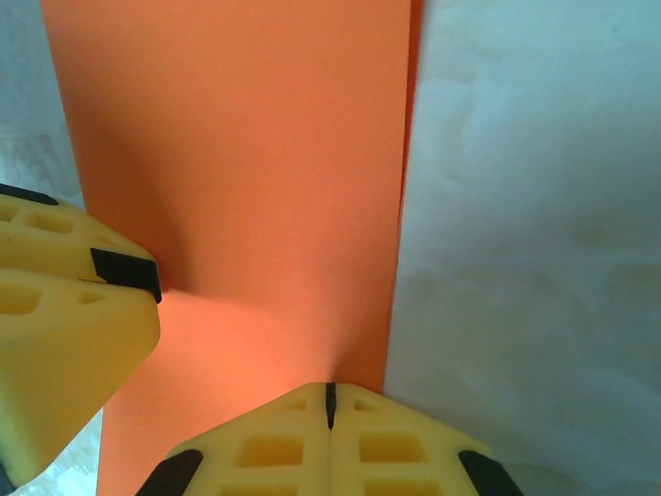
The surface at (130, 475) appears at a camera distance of 155 millimeters.
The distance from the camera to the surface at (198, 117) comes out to 95 millimeters.
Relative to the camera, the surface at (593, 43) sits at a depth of 55 millimeters.
